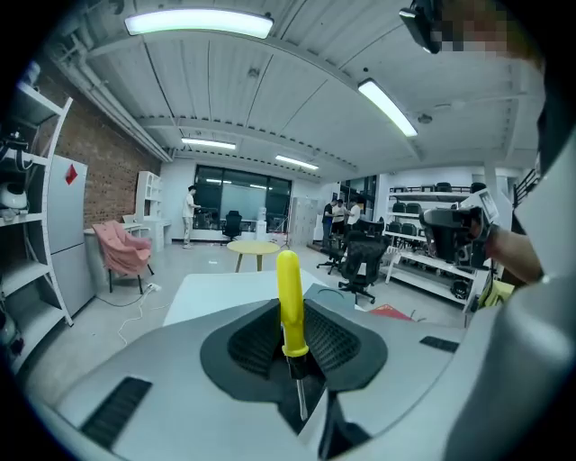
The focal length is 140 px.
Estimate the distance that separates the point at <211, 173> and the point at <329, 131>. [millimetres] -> 3967 millimetres
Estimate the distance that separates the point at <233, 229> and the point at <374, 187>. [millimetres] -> 6757 millimetres
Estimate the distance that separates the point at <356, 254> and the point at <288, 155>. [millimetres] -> 3465 millimetres
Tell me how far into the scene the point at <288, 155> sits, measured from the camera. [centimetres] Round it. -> 373 centimetres
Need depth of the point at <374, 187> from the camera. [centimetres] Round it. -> 609 centimetres
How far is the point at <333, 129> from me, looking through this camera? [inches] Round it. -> 88 inches
